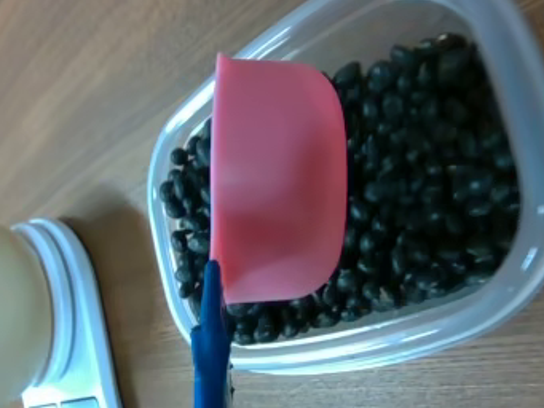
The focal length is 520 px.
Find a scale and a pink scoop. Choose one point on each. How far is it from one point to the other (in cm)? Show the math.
Scale: at (72, 399), depth ~ 42.2 cm
Pink scoop: at (278, 176), depth ~ 12.9 cm
Gap in the image plane ~ 19.1 cm
Depth gap = 42.2 - 12.9 = 29.3 cm
Straight-line distance = sqrt(gap in the image plane**2 + depth gap**2) = sqrt(19.1**2 + 29.3**2) = 35.0 cm
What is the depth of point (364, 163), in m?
0.202
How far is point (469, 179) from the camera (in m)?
0.177
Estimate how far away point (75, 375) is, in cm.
41.1
